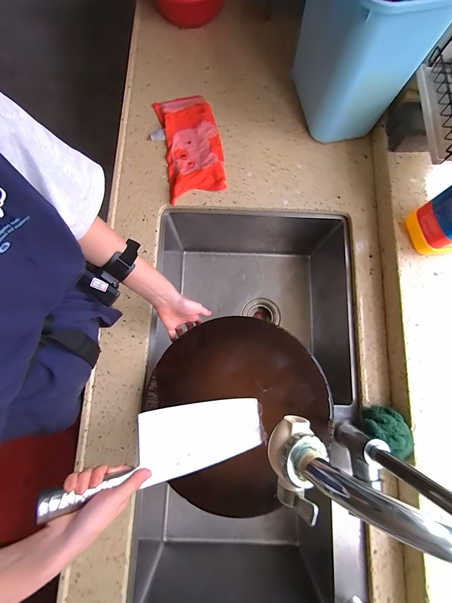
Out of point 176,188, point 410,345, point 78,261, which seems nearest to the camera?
point 78,261

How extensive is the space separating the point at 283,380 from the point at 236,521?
46.5cm

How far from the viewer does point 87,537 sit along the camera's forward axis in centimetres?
29.4

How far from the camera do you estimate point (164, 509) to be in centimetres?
69.7

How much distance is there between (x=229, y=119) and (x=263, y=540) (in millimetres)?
1032

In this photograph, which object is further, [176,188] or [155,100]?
[155,100]

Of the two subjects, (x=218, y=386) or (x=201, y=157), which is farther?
(x=201, y=157)

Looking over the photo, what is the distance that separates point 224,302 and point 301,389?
0.374 metres

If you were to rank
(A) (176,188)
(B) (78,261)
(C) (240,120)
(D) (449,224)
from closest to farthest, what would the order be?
(B) (78,261)
(D) (449,224)
(A) (176,188)
(C) (240,120)

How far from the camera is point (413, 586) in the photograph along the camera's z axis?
1.442 ft

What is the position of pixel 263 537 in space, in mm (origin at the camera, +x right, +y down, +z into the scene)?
(93, 588, 671)

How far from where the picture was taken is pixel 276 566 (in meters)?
0.598

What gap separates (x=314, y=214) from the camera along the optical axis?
612 millimetres

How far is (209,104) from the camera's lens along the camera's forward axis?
65.8 centimetres

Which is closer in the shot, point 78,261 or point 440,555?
point 440,555

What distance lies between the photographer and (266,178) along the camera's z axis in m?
0.622

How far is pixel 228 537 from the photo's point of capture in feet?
2.197

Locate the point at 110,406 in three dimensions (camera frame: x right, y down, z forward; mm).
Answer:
(-219, 200, 514)

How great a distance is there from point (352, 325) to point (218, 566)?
0.626m

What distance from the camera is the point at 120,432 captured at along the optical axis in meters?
0.507

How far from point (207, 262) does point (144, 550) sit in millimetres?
721

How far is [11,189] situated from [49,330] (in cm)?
19.9

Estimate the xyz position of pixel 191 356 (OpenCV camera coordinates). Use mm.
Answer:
(-66, 107, 524)
